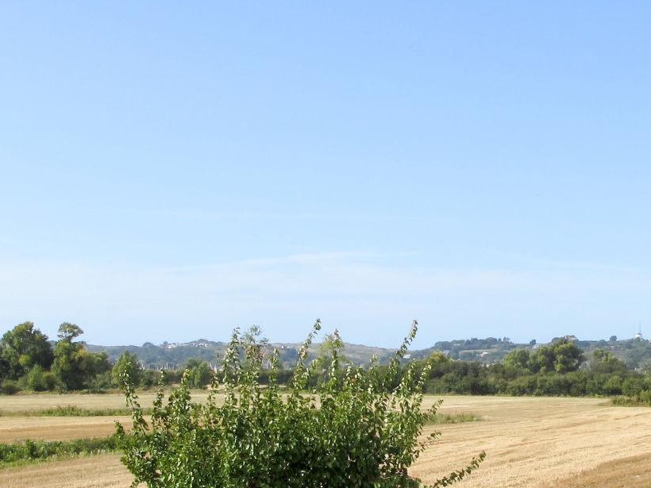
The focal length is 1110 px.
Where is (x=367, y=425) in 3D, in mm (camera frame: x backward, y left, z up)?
(-13728, -517, -2282)

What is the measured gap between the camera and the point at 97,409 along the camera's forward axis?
79741mm

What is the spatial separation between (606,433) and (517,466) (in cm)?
1992

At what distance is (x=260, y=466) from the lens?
13339mm

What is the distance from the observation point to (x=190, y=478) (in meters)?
13.4

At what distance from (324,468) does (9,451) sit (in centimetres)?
3818

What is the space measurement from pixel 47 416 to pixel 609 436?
119 ft

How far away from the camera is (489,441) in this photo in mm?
58764

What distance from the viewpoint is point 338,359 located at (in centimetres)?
1468

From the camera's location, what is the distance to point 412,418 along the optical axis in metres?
14.1

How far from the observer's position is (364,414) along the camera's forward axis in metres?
13.8

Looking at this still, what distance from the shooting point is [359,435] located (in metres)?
13.6

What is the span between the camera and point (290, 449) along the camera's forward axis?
44.0 feet

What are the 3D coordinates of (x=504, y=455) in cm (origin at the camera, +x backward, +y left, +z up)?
(-5086, -838, -996)

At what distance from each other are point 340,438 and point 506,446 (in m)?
43.9

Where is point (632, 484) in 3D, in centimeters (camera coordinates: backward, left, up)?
(-3871, -1114, -876)
